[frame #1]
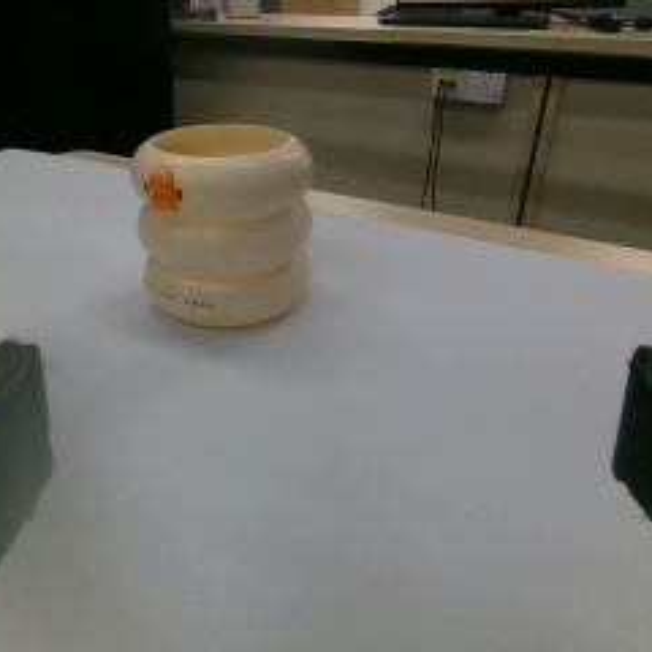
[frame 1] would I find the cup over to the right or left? Left
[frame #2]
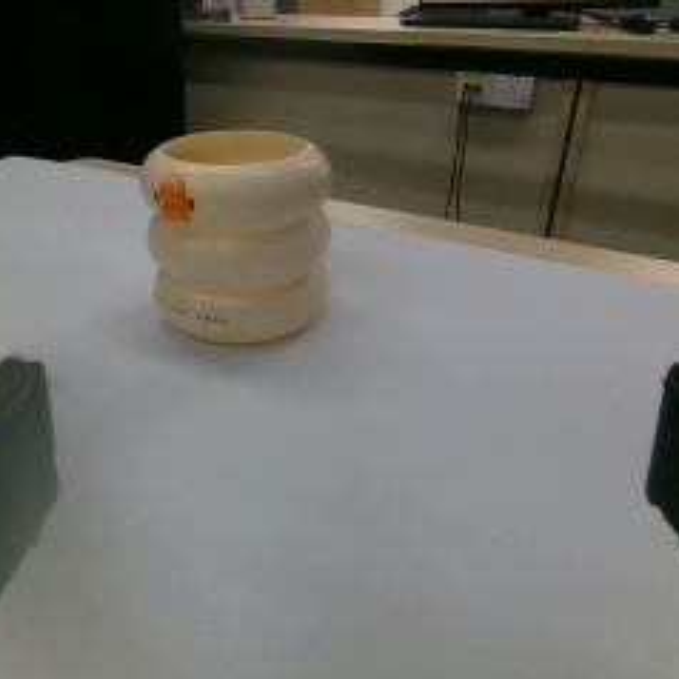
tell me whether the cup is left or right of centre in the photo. Left
